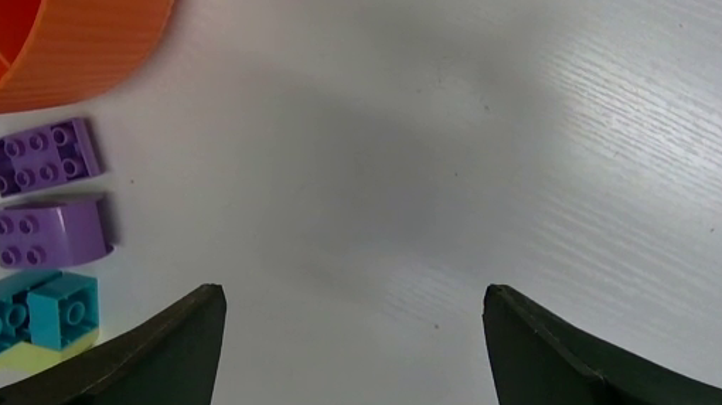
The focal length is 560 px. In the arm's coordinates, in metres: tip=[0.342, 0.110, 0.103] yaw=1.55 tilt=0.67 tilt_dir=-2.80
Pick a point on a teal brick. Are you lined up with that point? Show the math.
Teal brick: at (20, 313)
Going straight down, the gripper lands at: (423, 203)
Error right in the picture ≈ -0.215 m
Error up in the picture ≈ -0.065 m
Picture right, in the arm's axes = (cos(yaw), sin(yaw)) = (cos(1.55), sin(1.55)) = (0.021, 1.000)
Picture up, in the arm's axes = (-sin(yaw), cos(yaw)) = (-1.000, 0.021)
Move = error right · picture right + error up · picture up = -0.215 · (0.021, 1.000) + (-0.065) · (-1.000, 0.021) = (0.060, -0.216) m
Target = tip + move = (0.342, 0.110) + (0.060, -0.216) = (0.402, -0.106) m
Length of the move = √(0.060² + (-0.216)²) = 0.224 m
Lined up (within 0.02 m)? 0.224 ≥ 0.02, so no
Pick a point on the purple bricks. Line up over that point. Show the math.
Purple bricks: at (41, 157)
Going straight down, the gripper lands at: (423, 203)
Error right in the picture ≈ -0.197 m
Error up in the picture ≈ 0.018 m
Picture right, in the arm's axes = (cos(yaw), sin(yaw)) = (cos(1.55), sin(1.55)) = (0.021, 1.000)
Picture up, in the arm's axes = (-sin(yaw), cos(yaw)) = (-1.000, 0.021)
Move = error right · picture right + error up · picture up = -0.197 · (0.021, 1.000) + 0.018 · (-1.000, 0.021) = (-0.022, -0.197) m
Target = tip + move = (0.342, 0.110) + (-0.022, -0.197) = (0.320, -0.087) m
Length of the move = √((-0.022)² + (-0.197)²) = 0.198 m
Lined up before moving (within 0.02 m)? 0.198 ≥ 0.02, so no
